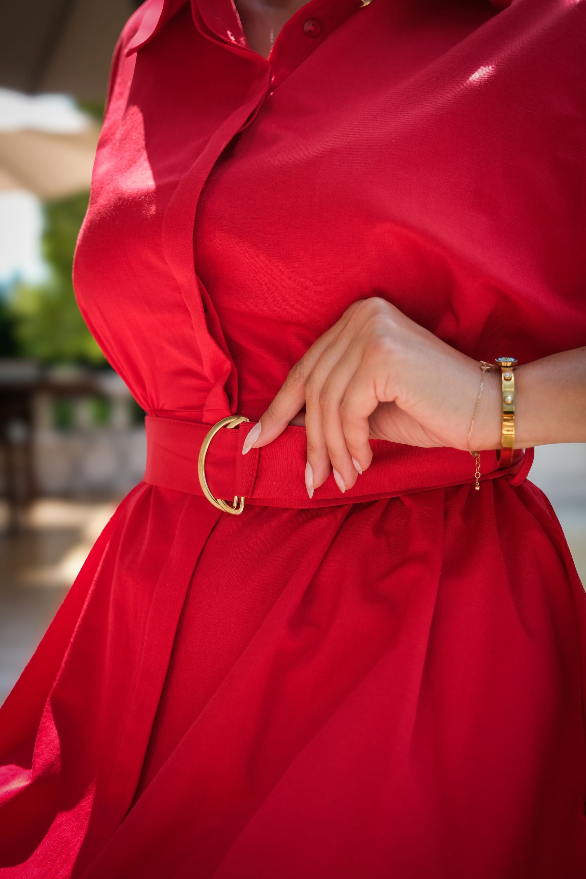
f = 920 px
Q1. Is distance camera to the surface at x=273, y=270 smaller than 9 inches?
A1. No

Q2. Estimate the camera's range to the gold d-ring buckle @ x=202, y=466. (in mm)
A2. Its depth is about 539 millimetres.

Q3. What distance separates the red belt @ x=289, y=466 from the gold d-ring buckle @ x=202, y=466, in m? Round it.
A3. It comes to 0.05 metres.

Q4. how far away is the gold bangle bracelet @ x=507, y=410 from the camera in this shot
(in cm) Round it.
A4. Roughly 49 centimetres from the viewpoint.

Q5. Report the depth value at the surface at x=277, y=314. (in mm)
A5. That's 531 millimetres.

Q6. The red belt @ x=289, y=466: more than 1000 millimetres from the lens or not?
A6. No

